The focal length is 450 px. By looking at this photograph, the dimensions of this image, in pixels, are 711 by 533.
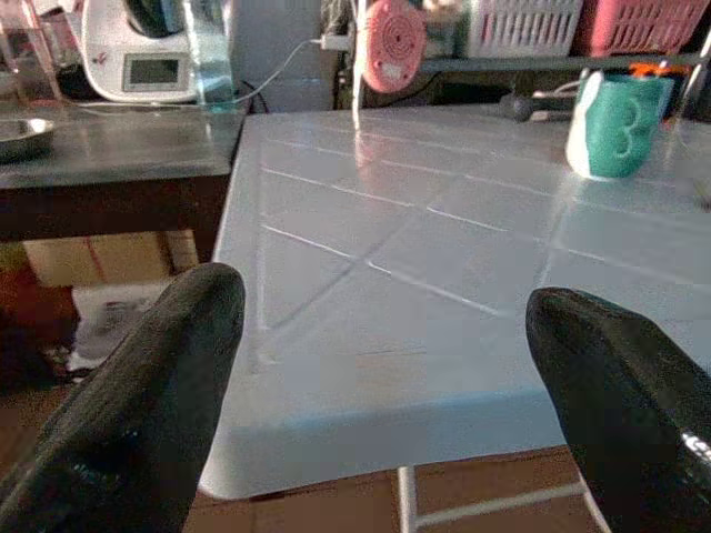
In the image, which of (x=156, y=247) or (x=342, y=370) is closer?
(x=342, y=370)

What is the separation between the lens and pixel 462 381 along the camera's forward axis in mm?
200

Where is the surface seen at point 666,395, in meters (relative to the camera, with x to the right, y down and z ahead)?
(0.043, 0.019, 0.062)

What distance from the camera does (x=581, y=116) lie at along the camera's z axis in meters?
0.455

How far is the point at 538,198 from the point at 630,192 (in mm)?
98

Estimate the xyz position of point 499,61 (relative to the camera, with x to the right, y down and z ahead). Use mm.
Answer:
(279, -394, 876)

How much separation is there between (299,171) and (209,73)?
448mm

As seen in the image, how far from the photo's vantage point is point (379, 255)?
0.311 metres

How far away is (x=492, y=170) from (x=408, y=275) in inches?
10.42

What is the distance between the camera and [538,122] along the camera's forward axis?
73.3 cm

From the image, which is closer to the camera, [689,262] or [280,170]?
[689,262]

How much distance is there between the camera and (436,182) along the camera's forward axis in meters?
0.457

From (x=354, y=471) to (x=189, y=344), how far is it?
14.8 centimetres

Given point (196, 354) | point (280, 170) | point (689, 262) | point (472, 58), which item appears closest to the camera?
point (196, 354)

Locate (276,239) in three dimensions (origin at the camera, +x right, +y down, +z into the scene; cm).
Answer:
(-6.1, -1.8, 33.9)

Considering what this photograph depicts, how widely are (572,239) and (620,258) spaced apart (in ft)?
0.121

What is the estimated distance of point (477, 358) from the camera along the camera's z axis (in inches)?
8.41

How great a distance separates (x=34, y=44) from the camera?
3.047 feet

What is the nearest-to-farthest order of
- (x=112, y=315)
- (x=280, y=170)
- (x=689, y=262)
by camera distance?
(x=689, y=262) < (x=280, y=170) < (x=112, y=315)

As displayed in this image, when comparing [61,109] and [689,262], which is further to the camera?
[61,109]

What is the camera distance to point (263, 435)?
0.179m

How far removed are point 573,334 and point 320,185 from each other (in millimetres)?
391

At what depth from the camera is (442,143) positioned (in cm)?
61.2
